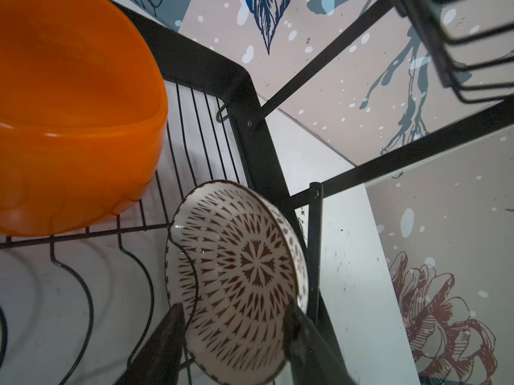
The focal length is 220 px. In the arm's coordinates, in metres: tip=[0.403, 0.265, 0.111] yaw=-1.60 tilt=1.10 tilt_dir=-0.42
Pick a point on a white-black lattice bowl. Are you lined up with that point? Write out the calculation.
White-black lattice bowl: pixel (239, 277)
Spot straight below the gripper: (157, 315)
Error right in the picture ≈ 0.043 m
Error up in the picture ≈ 0.023 m
Picture right, in the arm's axes = (cos(yaw), sin(yaw)) = (cos(-1.60), sin(-1.60)) = (-0.029, -1.000)
Picture up, in the arm's axes = (-sin(yaw), cos(yaw)) = (1.000, -0.029)
Move = error right × picture right + error up × picture up = 0.043 × (-0.029, -1.000) + 0.023 × (1.000, -0.029) = (0.022, -0.044) m
Goal = tip + move = (0.403, 0.265) + (0.022, -0.044) = (0.425, 0.221) m
Length of the move = √(0.022² + (-0.044)²) = 0.049 m
Lined up (within 0.02 m)? 0.049 ≥ 0.02, so no
